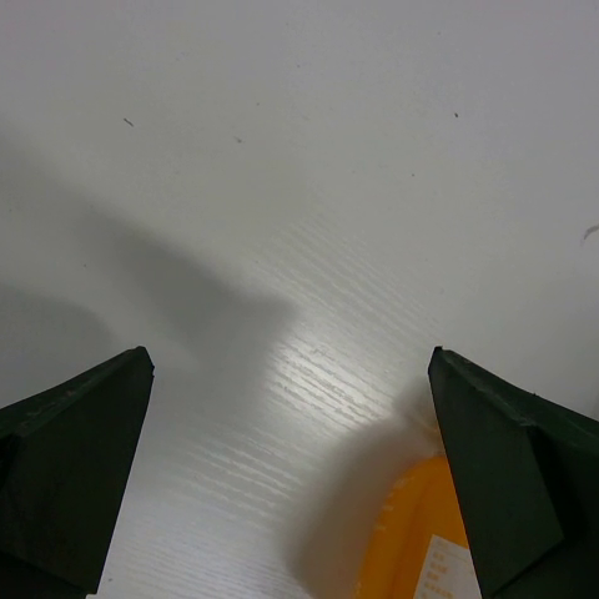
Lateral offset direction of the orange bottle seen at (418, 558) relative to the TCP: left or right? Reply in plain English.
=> To line up with the orange bottle seen at (418, 558), the gripper must shift right.
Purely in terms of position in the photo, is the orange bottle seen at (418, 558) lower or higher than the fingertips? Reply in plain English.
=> In the photo, the orange bottle seen at (418, 558) appears lower than the fingertips.
